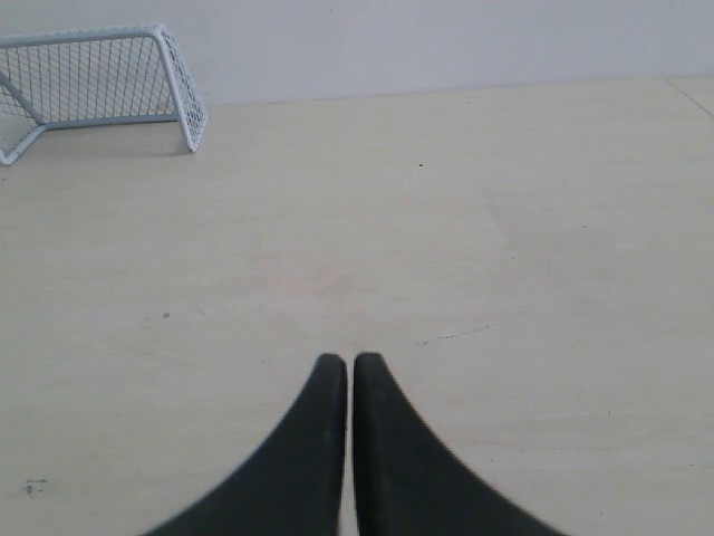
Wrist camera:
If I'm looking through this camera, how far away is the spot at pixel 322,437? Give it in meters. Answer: Depth: 0.082 meters.
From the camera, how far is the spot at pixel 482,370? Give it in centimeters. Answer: It's roughly 33.1 centimeters from the lens.
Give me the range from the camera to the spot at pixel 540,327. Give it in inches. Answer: About 14.0 inches from the camera.
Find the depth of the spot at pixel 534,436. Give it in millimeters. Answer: 294 millimeters or so.
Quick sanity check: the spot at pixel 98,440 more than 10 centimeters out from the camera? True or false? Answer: true
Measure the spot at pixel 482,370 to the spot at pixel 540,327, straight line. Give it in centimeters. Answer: About 5.4 centimeters, straight-line.
